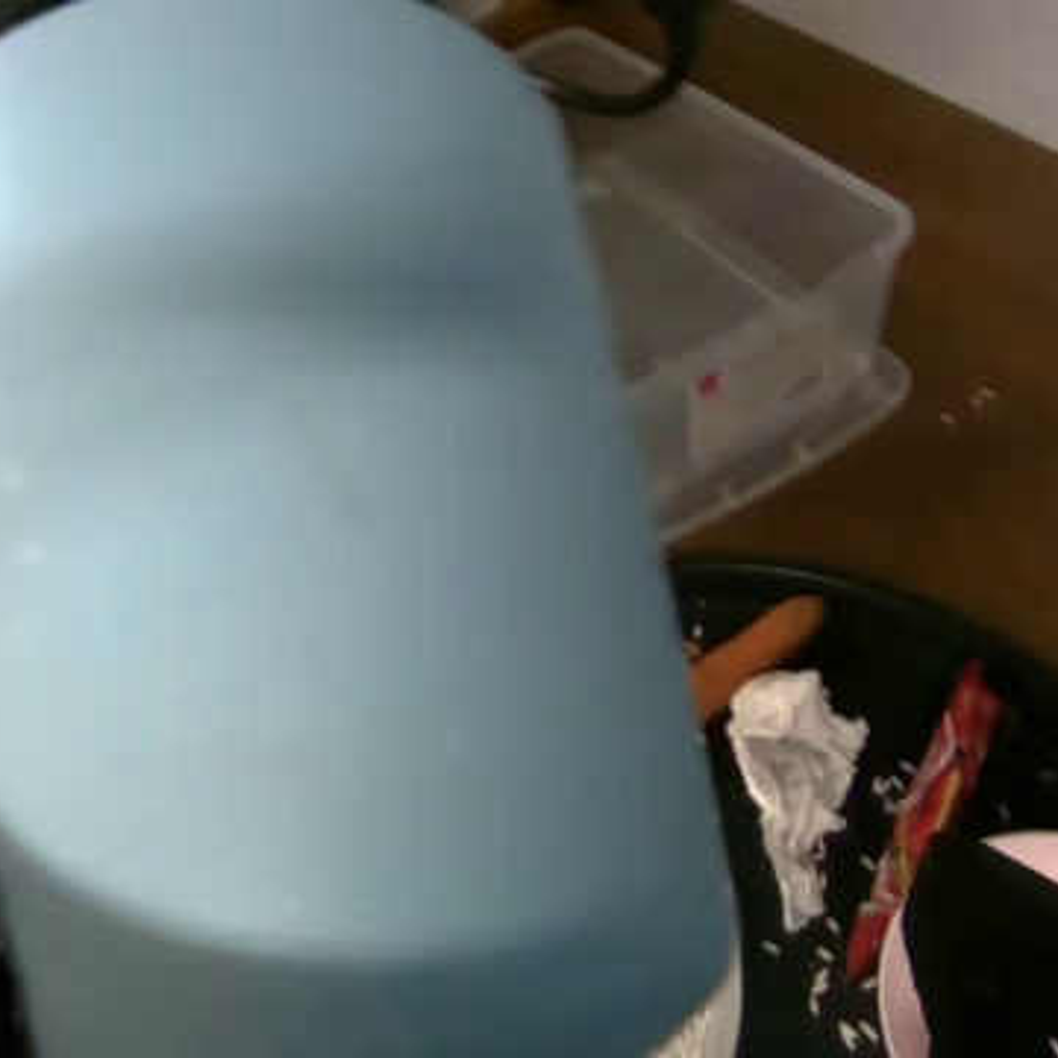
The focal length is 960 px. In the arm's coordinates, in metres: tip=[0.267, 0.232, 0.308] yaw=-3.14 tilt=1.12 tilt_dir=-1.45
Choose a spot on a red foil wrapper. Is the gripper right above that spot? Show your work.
Red foil wrapper: at (959, 747)
Spot straight below the gripper: (436, 876)
Gap right in the image ≈ 0.139 m
Gap up in the image ≈ 0.141 m
Image right, in the arm's axes = (cos(yaw), sin(yaw)) = (cos(-3.14), sin(-3.14)) = (-1.000, -0.002)
Image up, in the arm's axes = (-sin(yaw), cos(yaw)) = (0.002, -1.000)
Move = gap right * image right + gap up * image up = 0.139 * (-1.000, -0.002) + 0.141 * (0.002, -1.000) = (-0.139, -0.141) m
New position = tip + move = (0.267, 0.232) + (-0.139, -0.141) = (0.128, 0.091) m
Distance to move = sqrt((-0.139)^2 + (-0.141)^2) = 0.198 m
Lined up (within 0.02 m)? 0.198 >= 0.02, so no
